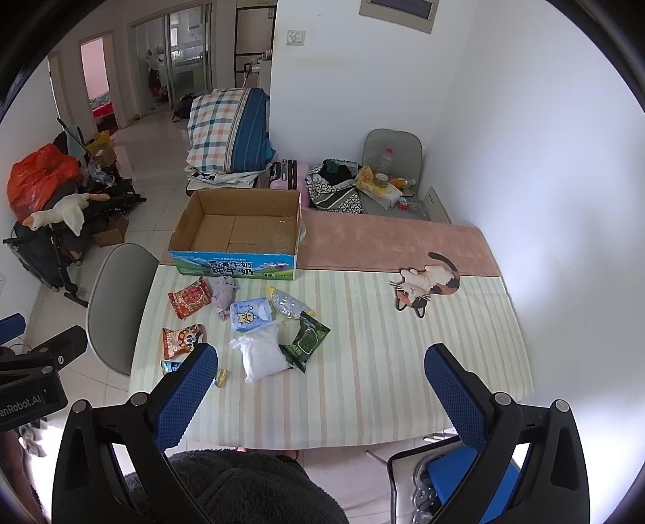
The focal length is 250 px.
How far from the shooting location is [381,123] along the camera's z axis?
1.23 meters

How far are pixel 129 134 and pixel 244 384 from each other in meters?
4.35

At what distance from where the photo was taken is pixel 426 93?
1.03m

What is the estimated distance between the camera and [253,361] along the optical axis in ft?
1.61

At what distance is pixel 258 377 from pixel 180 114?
13.173 feet

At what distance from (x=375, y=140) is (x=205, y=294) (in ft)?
4.11

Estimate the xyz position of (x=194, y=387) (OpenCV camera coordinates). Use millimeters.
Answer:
(-54, 49, 90)

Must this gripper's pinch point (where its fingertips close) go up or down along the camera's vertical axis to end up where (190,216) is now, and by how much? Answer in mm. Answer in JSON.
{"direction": "up", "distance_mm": 206}

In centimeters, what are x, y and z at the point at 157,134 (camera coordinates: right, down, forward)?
(-231.6, -198.5, 258.0)

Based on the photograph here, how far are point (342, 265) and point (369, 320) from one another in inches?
7.08

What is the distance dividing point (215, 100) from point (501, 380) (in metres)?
1.90

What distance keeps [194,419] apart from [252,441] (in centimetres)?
14.1

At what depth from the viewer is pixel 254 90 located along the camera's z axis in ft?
3.94

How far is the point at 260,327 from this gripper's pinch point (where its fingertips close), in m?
0.45

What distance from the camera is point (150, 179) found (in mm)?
1983

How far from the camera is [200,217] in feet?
2.42

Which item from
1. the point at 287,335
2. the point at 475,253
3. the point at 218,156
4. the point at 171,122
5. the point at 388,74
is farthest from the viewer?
the point at 171,122

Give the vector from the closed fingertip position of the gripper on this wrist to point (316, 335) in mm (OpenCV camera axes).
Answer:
(-8, 108, 435)

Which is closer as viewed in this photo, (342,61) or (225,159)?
(342,61)

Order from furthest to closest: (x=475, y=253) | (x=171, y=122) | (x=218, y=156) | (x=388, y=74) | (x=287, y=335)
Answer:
(x=171, y=122)
(x=218, y=156)
(x=388, y=74)
(x=475, y=253)
(x=287, y=335)

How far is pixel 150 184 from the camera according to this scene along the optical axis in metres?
1.94

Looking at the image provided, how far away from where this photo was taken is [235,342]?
52.1 centimetres

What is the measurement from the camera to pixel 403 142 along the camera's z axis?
128.0 centimetres

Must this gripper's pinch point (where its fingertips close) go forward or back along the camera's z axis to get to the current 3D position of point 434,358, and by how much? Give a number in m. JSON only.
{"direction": "back", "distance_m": 0.028}

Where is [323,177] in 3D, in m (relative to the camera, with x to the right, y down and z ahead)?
(0.022, -0.565, 1.410)

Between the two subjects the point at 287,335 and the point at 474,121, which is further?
the point at 474,121

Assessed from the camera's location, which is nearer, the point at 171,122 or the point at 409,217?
the point at 409,217
